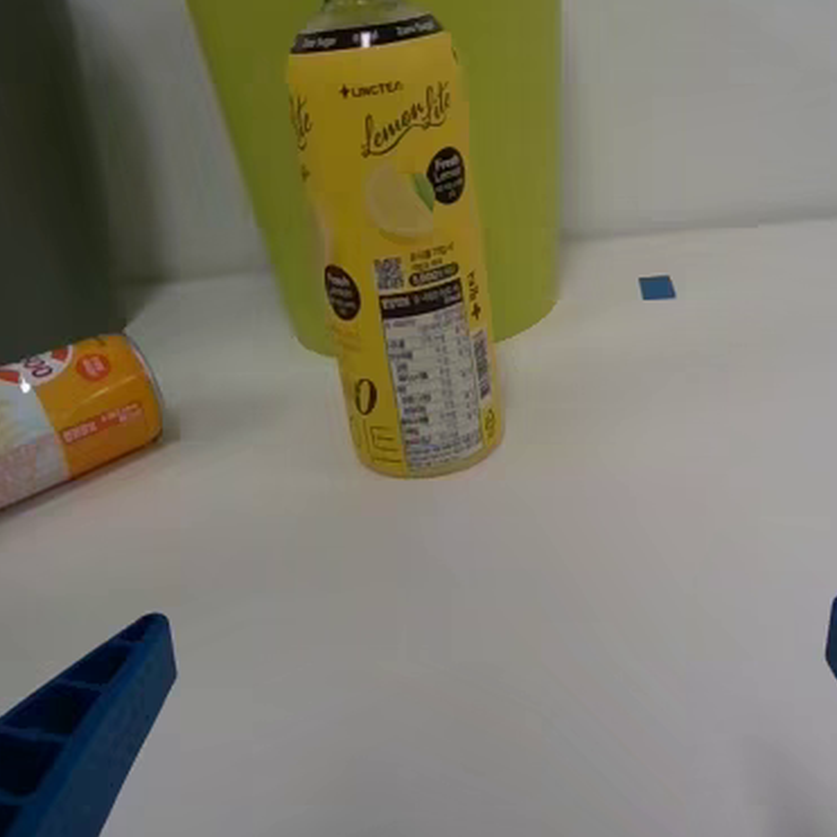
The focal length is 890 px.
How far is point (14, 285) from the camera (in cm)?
46.9
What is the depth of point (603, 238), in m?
0.618
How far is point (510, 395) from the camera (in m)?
0.412
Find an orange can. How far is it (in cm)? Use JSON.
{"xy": [53, 423], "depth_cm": 35.6}
